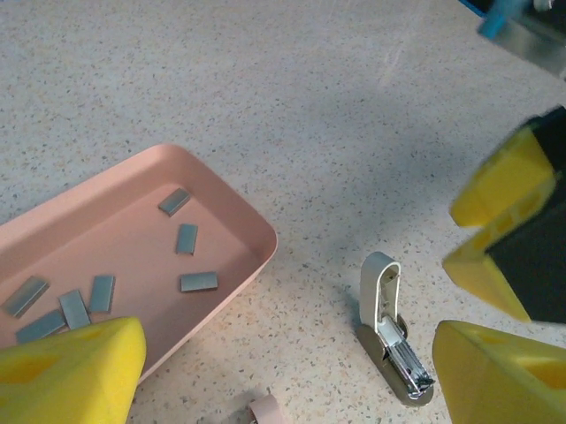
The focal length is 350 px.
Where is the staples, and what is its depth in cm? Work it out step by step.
Location: (187, 238)
Endpoints: (184, 253), (189, 223)
Apparent size = sqrt((189 - 184)^2 + (253 - 223)^2) = 30 px
Actual size: about 2.5 cm
Distance = focal length * actual size / apparent size = 350 * 2.5 / 30 = 29.2 cm
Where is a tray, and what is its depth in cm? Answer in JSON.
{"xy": [258, 237], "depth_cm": 26.4}
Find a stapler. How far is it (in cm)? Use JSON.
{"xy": [389, 333], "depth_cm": 24.2}
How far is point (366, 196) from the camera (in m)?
0.34
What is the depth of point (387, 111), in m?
0.42
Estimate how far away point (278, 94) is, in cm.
40.0
